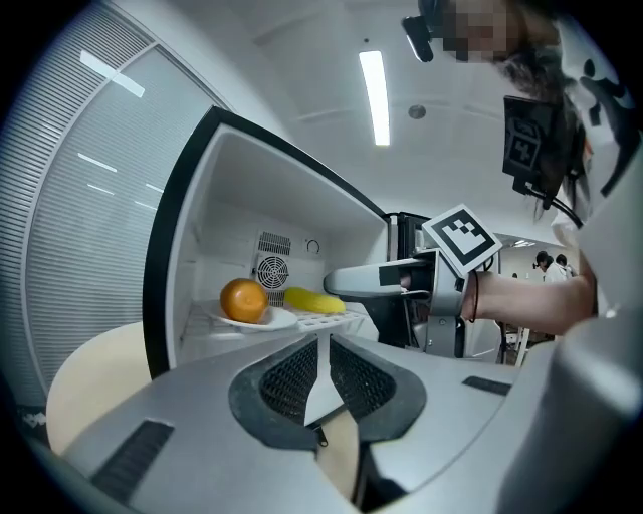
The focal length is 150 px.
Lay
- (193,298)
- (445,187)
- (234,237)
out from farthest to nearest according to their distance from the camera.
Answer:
(445,187) > (234,237) > (193,298)

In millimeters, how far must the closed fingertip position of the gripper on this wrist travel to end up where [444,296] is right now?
101

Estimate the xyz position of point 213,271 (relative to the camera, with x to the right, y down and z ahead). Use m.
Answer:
(-0.229, 0.029, 0.278)

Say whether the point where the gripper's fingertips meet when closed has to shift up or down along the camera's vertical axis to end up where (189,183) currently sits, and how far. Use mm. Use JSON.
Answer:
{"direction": "up", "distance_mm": 121}

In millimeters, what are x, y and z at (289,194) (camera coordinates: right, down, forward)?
(-58, -114, 255)

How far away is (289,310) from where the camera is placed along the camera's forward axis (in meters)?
0.345

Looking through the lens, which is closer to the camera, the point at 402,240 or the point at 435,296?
the point at 435,296

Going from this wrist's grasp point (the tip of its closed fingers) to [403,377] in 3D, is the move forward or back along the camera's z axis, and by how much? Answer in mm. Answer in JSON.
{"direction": "back", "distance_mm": 57}

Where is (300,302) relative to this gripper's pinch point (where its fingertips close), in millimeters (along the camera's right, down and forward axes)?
(-60, 54, 244)

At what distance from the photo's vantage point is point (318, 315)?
0.317m

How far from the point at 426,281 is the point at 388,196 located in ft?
9.061

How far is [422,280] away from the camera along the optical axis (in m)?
0.139

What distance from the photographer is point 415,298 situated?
0.140 metres

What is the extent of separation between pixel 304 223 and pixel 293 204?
3.98 inches

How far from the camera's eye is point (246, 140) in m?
0.137

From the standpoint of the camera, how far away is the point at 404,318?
0.576ft

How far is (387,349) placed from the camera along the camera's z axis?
78 millimetres

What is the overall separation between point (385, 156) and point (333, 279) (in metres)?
3.004

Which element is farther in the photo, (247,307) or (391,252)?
(391,252)

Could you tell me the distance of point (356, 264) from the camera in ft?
1.302

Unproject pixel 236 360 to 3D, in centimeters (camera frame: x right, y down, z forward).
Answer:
(-4.4, 5.3, 6.3)

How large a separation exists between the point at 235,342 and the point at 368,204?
12.95 inches

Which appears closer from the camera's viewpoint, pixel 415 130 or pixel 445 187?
pixel 415 130

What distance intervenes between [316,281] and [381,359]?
0.402 meters

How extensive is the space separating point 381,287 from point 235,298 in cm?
17.8

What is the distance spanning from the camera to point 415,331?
136mm

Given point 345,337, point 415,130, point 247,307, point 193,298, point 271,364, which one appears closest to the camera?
point 271,364
